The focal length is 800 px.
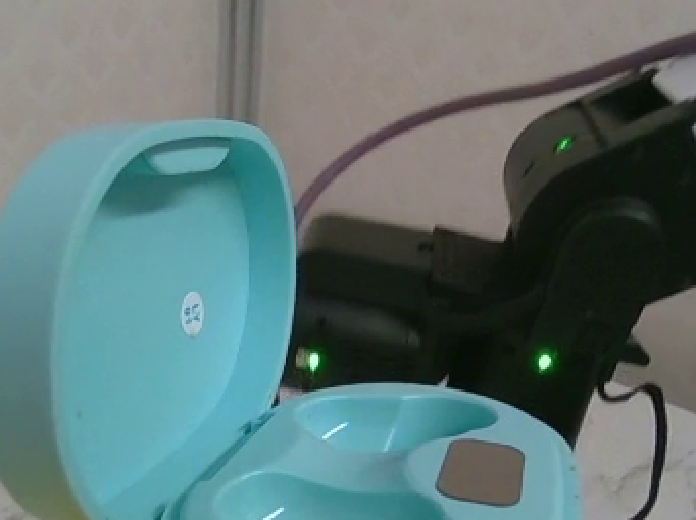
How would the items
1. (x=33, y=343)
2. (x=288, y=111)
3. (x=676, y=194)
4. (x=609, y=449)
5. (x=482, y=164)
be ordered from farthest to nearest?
(x=288, y=111), (x=482, y=164), (x=609, y=449), (x=676, y=194), (x=33, y=343)

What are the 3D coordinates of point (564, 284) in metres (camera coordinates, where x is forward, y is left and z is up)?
(0.263, -0.071, -0.008)

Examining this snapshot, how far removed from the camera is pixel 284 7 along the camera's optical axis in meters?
0.88

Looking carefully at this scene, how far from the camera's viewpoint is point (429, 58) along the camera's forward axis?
811 millimetres

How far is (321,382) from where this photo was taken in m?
0.30

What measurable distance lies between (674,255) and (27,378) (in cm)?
23.6

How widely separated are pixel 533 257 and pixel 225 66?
69.8 centimetres

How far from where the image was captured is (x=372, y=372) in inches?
11.86

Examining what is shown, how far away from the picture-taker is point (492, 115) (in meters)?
0.79

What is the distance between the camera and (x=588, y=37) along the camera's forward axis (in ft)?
2.37

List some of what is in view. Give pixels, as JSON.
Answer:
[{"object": "lid", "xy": [123, 319]}]

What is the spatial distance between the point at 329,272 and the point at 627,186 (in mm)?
109

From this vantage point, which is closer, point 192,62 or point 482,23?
point 482,23

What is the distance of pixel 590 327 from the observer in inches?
10.61

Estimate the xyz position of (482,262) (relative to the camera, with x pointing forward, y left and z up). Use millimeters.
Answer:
(312, -52, -1)

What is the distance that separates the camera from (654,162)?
0.26 metres

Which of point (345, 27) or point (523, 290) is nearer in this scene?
point (523, 290)

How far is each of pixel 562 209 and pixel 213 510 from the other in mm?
210
